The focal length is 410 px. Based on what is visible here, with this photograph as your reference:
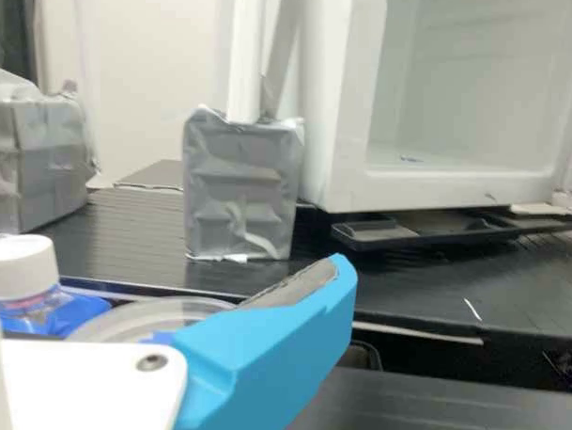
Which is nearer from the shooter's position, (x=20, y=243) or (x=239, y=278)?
(x=20, y=243)

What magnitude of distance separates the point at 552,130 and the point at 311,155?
0.976 ft

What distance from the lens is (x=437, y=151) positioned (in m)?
0.589

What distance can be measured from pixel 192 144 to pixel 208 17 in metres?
0.855

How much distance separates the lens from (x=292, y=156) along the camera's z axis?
0.321 metres

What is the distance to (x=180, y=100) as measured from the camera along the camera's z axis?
109.1cm

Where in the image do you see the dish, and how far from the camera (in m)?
[150,317], 0.209 m

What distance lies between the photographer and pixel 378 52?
0.321 meters

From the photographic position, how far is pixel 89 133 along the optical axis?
1.382 feet

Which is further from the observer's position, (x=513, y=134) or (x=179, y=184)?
(x=179, y=184)

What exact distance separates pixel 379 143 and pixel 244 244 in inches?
16.01

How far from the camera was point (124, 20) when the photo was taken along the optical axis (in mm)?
1050

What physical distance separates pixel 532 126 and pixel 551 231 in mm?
132

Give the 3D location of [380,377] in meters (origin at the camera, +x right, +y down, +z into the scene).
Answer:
(0.046, 0.079, 0.200)

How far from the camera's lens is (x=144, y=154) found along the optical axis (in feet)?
3.739

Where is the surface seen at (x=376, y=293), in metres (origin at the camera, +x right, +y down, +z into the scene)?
(0.065, 0.056, 0.297)

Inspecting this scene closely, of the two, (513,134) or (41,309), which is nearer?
(41,309)

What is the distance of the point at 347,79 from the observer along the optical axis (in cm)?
31.8
